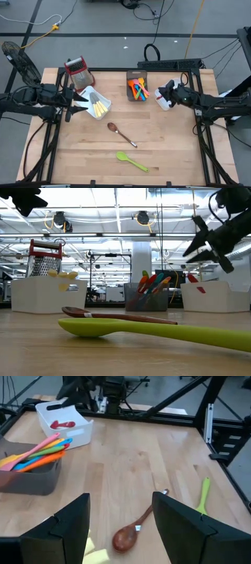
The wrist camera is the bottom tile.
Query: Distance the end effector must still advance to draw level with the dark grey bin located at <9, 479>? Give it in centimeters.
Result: 25.3 cm more.
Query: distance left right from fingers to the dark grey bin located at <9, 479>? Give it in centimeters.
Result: Best guess: 21.6 cm to the left.
